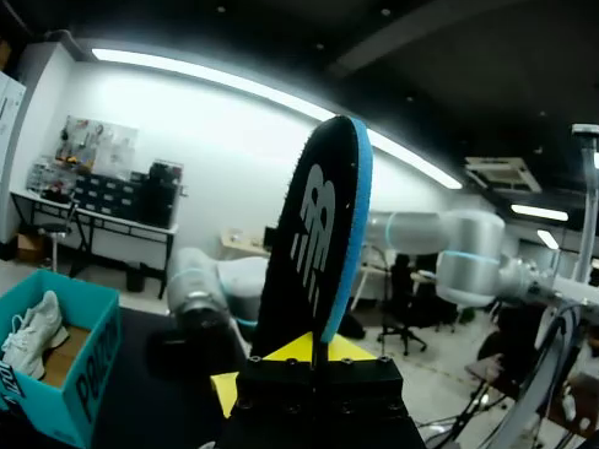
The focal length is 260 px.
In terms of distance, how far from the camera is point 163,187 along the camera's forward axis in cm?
238.3

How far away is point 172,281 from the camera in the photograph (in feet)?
1.28

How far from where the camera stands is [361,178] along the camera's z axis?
99 mm

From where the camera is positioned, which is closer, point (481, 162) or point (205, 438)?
point (205, 438)

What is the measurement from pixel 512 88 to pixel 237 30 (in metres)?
3.30

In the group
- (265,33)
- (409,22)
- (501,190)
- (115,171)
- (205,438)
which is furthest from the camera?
(501,190)

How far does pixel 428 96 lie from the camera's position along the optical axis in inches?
114.87

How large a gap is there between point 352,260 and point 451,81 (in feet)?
11.20

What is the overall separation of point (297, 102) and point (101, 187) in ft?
7.74

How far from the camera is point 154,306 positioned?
2201 millimetres

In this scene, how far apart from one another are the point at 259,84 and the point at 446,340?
4.11m

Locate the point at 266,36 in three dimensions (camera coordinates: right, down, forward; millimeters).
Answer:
(-456, -2326, 2574)

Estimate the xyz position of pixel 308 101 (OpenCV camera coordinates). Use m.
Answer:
(0.082, -1.400, 2.710)

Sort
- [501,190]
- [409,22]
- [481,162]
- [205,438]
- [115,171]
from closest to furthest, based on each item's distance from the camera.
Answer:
[205,438]
[409,22]
[115,171]
[481,162]
[501,190]

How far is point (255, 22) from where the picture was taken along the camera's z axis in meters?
2.32

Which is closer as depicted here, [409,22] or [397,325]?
[409,22]

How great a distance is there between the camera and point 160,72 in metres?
2.48

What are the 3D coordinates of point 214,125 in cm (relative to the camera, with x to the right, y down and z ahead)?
(-102.6, -117.0, 281.0)

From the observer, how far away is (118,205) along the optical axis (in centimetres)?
219.8

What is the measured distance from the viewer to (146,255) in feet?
8.89

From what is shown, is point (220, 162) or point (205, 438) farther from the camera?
point (220, 162)

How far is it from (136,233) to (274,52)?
2.72 metres

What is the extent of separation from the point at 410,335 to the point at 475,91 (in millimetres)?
3136
